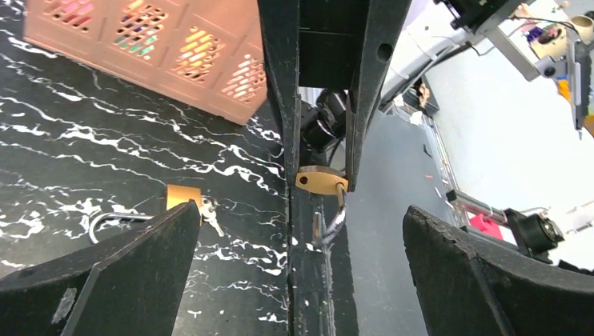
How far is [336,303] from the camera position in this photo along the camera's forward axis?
0.537 meters

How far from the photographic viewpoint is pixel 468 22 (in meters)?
0.463

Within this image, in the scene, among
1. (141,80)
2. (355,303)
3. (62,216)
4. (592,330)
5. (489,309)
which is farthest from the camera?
(355,303)

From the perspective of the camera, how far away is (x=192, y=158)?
0.521 meters

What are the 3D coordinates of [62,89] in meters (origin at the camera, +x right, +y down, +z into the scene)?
(-0.311, -0.104, 0.458)

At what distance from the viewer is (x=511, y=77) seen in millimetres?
2523

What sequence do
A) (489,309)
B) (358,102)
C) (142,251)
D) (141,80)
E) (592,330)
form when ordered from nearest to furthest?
(592,330) → (489,309) → (142,251) → (358,102) → (141,80)

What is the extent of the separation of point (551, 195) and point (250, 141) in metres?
2.217

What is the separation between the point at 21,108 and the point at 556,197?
252.8 cm

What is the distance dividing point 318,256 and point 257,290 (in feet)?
0.424

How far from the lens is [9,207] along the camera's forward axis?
0.359m

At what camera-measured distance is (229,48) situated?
48.7 cm

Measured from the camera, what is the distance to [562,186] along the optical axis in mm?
2043

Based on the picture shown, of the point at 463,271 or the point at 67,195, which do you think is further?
the point at 67,195

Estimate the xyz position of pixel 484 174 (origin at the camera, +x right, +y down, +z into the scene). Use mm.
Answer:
(1363, 50, 2477)

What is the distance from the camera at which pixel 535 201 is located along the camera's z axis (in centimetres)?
214.9

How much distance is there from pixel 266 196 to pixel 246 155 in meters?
0.078

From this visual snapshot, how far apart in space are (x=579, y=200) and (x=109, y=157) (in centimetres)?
241.2

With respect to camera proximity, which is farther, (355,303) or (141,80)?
(355,303)

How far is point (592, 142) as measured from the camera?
197.9 centimetres

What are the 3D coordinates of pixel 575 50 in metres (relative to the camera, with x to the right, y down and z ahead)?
(0.530, -0.224, 0.640)

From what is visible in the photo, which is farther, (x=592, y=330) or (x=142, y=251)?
(x=142, y=251)
